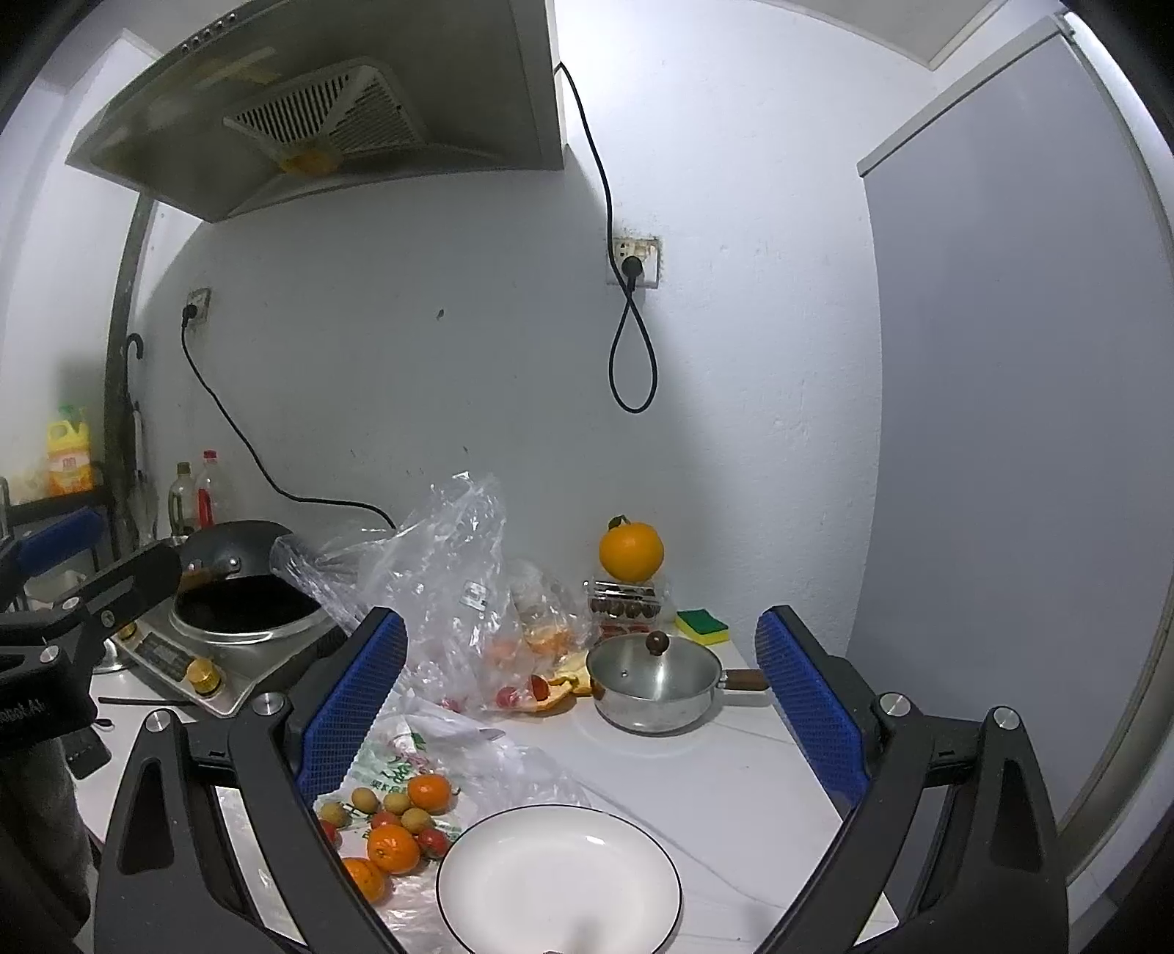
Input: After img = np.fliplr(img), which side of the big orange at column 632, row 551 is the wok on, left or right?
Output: Right.
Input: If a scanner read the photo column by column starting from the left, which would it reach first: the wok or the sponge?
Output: The wok.
